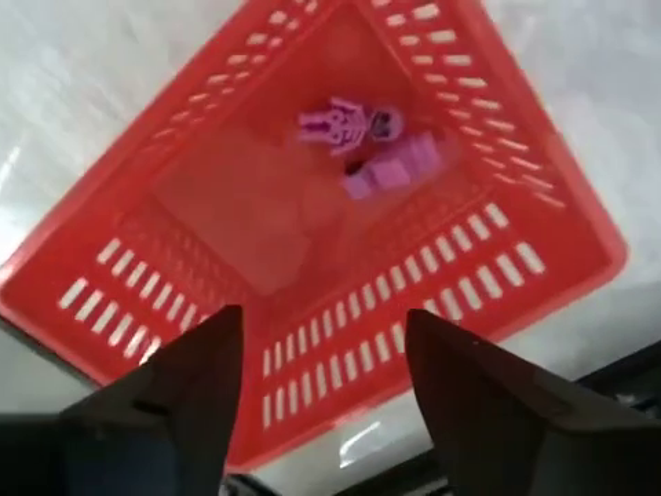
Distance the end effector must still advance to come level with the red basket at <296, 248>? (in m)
0.069 m from the fingertips.
